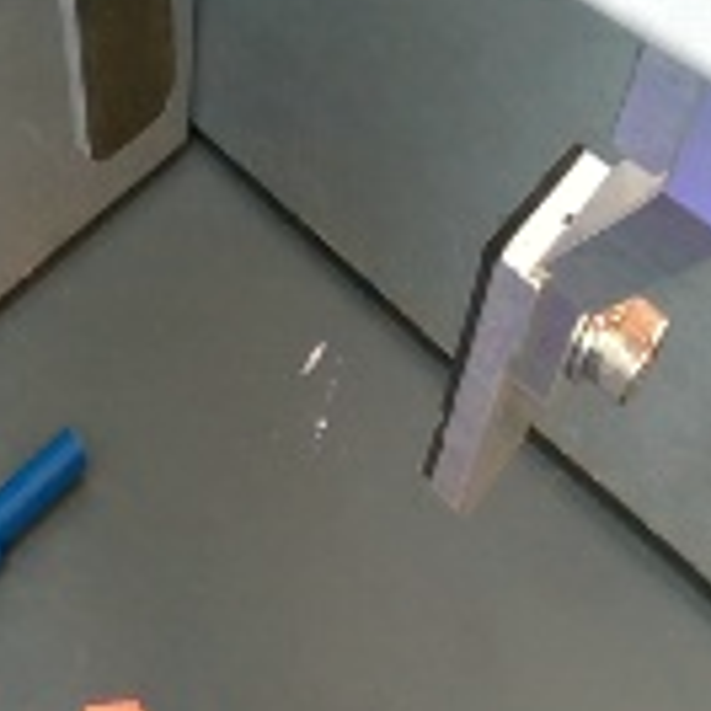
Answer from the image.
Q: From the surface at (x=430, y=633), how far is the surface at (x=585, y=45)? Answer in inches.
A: 7.5 in
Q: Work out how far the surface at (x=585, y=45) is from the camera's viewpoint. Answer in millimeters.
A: 366 mm
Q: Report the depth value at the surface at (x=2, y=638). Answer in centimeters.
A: 29.3 cm
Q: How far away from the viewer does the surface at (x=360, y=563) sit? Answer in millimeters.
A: 331 mm
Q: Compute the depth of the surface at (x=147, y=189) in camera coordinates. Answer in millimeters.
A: 422 mm
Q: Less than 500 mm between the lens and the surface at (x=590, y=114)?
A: yes
